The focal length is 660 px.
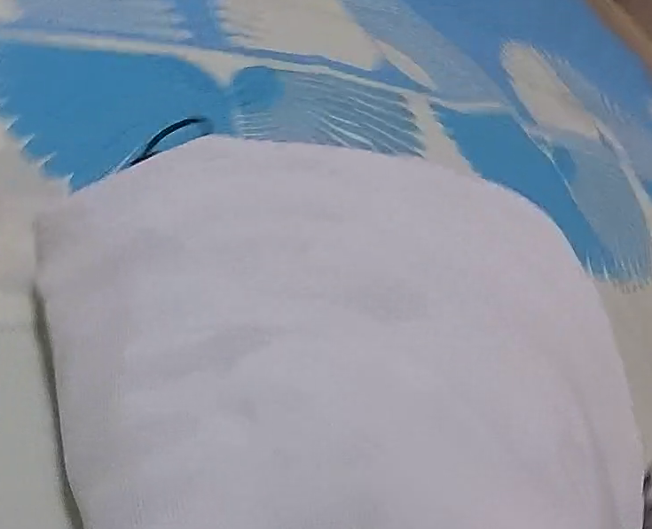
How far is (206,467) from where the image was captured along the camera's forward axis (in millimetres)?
149

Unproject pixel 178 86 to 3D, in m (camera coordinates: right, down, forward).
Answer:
(-0.076, -0.100, 0.347)

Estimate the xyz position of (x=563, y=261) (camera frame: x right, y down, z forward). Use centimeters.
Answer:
(11.1, -0.5, 29.3)

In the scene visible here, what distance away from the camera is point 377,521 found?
160mm

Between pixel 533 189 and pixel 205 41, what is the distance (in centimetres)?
25.4

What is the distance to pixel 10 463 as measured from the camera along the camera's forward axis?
0.18 m

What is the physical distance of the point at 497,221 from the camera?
0.28m

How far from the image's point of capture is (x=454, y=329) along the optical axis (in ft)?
0.72

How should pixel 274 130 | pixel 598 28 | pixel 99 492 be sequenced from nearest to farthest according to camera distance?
pixel 99 492
pixel 274 130
pixel 598 28

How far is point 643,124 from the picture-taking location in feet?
2.50

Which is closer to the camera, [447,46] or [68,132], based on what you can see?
[68,132]

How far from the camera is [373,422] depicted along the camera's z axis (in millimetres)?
174

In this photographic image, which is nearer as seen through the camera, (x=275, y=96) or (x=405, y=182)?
(x=405, y=182)

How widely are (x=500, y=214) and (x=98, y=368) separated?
18.6 cm

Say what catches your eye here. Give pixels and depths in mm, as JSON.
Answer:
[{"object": "white garment", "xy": [321, 387], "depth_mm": 169}]

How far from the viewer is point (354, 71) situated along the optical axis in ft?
1.47

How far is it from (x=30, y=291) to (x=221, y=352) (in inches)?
3.99

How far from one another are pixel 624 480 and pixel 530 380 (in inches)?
2.85
